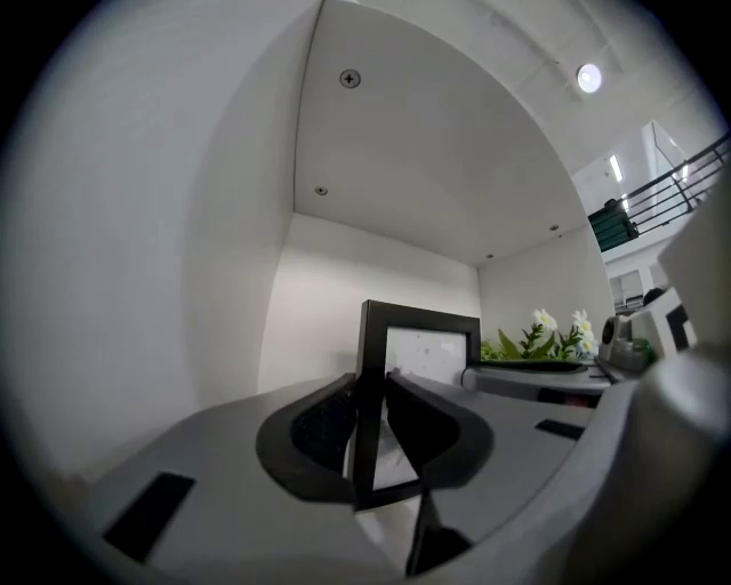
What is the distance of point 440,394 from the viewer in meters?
0.068

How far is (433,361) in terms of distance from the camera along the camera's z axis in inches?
4.81

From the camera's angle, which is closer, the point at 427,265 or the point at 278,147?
the point at 278,147

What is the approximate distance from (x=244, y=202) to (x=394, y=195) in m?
0.165

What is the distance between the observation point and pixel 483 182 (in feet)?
0.493

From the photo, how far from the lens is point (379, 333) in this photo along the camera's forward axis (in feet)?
0.372

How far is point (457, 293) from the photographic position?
314mm

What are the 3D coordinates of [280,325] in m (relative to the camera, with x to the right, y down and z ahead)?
(-0.109, 0.042, 0.196)

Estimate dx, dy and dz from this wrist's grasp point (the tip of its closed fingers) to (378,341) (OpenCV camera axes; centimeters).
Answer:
(-0.2, -2.0, 0.2)

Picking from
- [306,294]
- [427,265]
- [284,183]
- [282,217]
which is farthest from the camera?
[427,265]

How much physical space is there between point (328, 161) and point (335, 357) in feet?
0.744

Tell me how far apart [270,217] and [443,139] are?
0.167 meters

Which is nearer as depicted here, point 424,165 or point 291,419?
point 291,419

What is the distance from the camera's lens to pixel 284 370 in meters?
0.187

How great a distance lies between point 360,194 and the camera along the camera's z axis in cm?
19.6

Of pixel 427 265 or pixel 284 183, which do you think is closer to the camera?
pixel 284 183

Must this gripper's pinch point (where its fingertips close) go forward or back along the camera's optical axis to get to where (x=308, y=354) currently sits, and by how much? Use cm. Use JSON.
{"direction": "forward", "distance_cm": 9.2}

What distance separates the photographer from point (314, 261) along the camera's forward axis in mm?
228

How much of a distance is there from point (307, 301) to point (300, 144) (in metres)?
0.176

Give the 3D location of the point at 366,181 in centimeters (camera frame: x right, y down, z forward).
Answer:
(-0.4, -12.3, 17.5)

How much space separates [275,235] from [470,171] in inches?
8.40

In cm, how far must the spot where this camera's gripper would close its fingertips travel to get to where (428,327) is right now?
4.7

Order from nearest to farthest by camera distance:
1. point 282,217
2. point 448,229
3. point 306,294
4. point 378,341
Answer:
point 378,341
point 282,217
point 306,294
point 448,229

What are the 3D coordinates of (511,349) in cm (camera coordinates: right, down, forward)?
(19.6, 8.1, 19.3)

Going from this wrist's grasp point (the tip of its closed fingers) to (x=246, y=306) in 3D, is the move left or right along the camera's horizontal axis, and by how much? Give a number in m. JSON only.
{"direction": "left", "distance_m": 0.102}

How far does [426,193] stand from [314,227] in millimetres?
158

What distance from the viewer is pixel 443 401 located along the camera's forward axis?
0.200 ft
